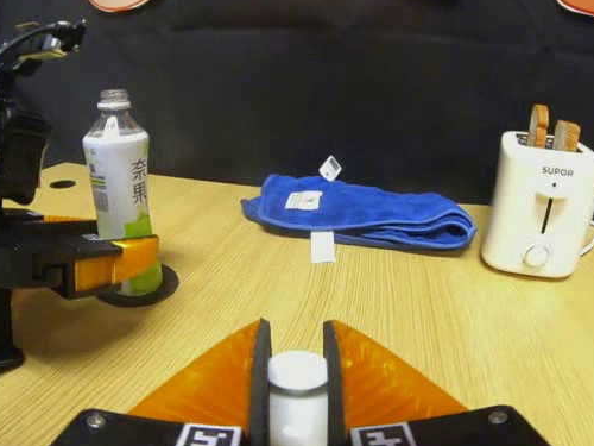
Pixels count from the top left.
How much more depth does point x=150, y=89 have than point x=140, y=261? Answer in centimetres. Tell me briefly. 37.0 centimetres more distance.
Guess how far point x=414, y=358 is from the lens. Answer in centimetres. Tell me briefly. Close to 29.0 centimetres.
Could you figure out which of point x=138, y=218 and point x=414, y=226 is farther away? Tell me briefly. point x=414, y=226
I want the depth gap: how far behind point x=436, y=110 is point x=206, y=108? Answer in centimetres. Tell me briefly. Point x=206, y=108 is 11.9 centimetres farther back.
